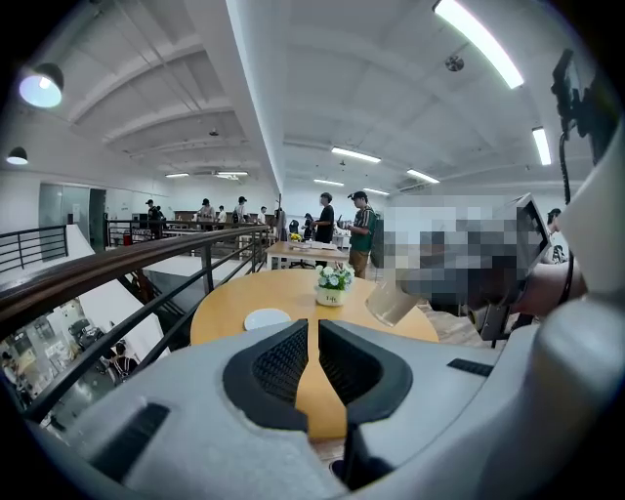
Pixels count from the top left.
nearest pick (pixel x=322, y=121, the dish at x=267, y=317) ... the dish at x=267, y=317
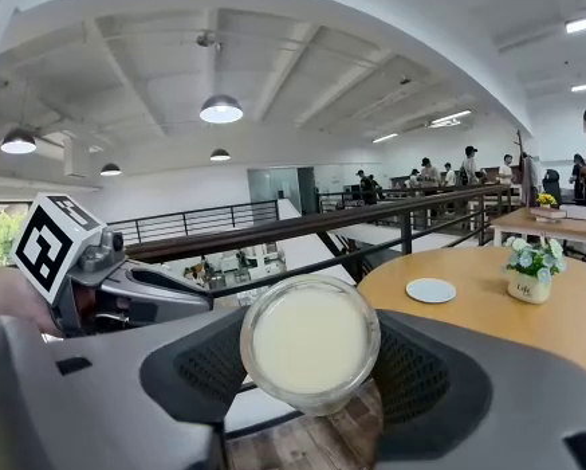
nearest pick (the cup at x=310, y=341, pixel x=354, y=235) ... the cup at x=310, y=341
